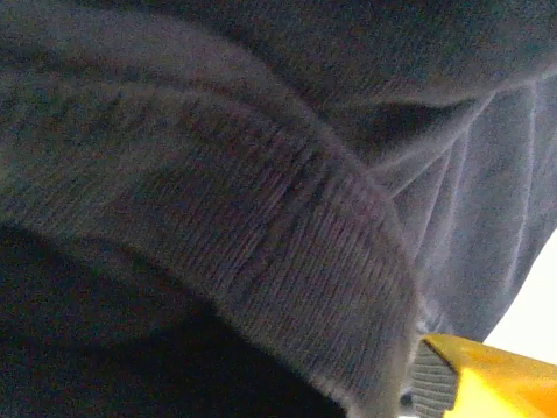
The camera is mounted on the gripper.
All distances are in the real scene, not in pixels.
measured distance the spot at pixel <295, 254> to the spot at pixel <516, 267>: 15.6 cm
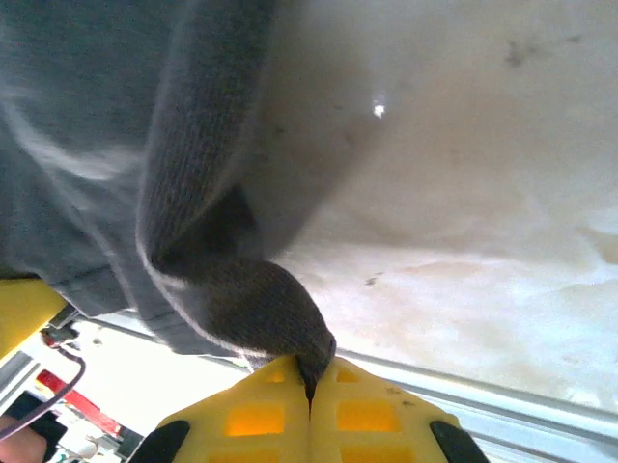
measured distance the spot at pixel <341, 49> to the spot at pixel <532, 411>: 13.8 cm
